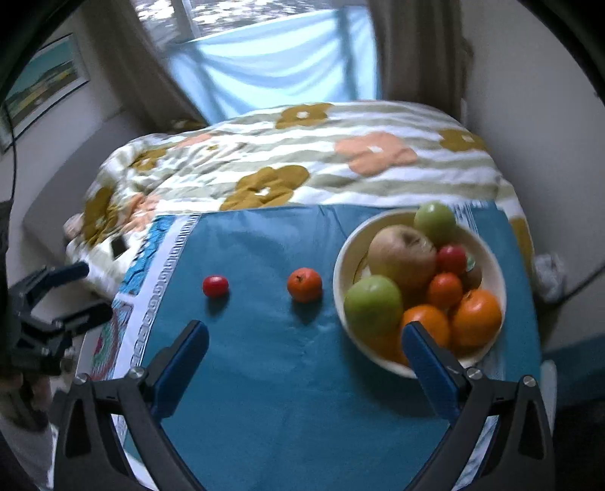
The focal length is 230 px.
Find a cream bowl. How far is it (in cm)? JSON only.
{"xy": [340, 272], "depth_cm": 23.7}
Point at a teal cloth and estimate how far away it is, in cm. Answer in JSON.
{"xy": [272, 385], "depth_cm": 21.2}
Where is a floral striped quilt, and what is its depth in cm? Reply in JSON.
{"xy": [303, 166], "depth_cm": 71.5}
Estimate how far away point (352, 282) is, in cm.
25.3
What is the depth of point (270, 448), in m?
0.172
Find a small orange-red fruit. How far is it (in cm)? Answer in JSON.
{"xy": [304, 285], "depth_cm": 24.2}
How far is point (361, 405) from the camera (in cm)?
18.6
